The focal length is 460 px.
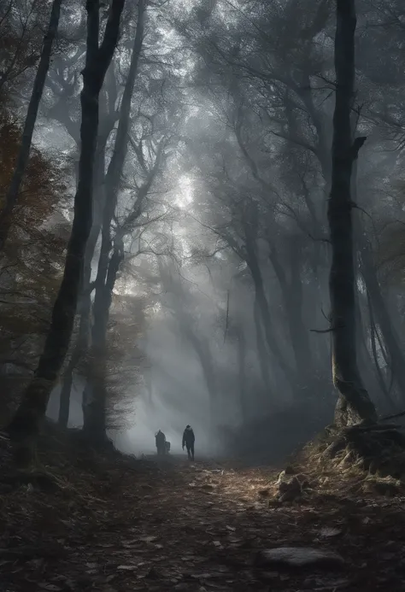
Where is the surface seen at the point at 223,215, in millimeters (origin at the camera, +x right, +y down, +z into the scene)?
(1297, -4977, 28406)

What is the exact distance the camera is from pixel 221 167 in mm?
27250

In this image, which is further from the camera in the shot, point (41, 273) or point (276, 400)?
point (276, 400)

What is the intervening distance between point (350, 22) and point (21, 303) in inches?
354

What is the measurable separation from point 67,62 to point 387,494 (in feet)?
67.8

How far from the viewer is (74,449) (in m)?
11.4

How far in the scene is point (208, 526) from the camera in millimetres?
4805

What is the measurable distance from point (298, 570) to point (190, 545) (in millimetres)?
1246

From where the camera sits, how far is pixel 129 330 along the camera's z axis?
67.6ft

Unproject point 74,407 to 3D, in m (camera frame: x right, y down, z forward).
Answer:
(-17.11, 14.99, 61.41)

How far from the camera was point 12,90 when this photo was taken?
10805 mm

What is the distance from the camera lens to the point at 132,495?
24.3 ft

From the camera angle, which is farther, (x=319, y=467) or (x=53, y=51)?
(x=53, y=51)

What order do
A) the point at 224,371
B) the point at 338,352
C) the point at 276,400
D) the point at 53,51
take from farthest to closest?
the point at 224,371 > the point at 276,400 > the point at 53,51 > the point at 338,352

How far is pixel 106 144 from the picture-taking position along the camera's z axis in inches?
793

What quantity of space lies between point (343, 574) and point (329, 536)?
2.88ft

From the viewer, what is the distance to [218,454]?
28.5 metres

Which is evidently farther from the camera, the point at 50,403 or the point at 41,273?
the point at 50,403

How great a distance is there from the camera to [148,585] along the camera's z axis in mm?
3049

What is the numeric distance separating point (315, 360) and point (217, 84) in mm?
19067

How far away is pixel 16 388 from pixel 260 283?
18.6 metres

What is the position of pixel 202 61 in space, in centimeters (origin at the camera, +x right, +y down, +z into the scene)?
(-2, -1143, 2238)

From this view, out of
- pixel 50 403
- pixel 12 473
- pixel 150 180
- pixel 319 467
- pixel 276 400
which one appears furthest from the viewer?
pixel 50 403
